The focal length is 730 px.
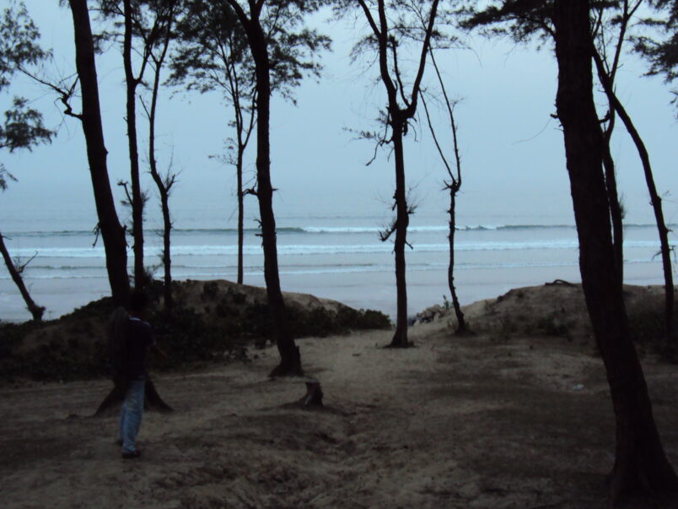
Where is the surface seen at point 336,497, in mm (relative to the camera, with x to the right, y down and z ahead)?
(-28, 2217, 6773)

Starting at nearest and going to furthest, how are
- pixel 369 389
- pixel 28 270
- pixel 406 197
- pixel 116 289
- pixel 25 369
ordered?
pixel 116 289 → pixel 369 389 → pixel 25 369 → pixel 406 197 → pixel 28 270

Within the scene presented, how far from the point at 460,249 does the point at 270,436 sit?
157ft

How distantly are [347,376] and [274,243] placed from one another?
279 cm

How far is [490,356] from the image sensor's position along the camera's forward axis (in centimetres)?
1543

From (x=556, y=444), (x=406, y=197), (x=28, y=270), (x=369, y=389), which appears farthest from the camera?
(x=28, y=270)

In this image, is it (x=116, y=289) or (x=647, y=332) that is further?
(x=647, y=332)

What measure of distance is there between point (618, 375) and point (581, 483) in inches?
43.4

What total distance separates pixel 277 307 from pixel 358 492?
6.56 metres

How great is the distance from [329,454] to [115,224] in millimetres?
4127

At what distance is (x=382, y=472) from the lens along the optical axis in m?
7.47

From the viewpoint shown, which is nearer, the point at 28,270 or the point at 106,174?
the point at 106,174

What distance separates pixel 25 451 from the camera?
24.7 ft

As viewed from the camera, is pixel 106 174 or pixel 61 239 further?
pixel 61 239

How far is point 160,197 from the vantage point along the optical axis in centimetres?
1902

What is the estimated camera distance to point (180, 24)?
20.1m

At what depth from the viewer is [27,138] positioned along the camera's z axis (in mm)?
22924

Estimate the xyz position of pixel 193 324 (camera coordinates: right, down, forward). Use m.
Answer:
(-3.61, 1.74, 18.23)

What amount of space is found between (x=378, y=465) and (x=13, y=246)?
5933 centimetres

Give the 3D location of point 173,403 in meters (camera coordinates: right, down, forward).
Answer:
(-2.45, 2.19, 10.89)

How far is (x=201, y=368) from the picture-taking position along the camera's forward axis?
15246 mm

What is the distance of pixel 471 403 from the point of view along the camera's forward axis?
10383 mm

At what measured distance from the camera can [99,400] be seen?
1183 centimetres
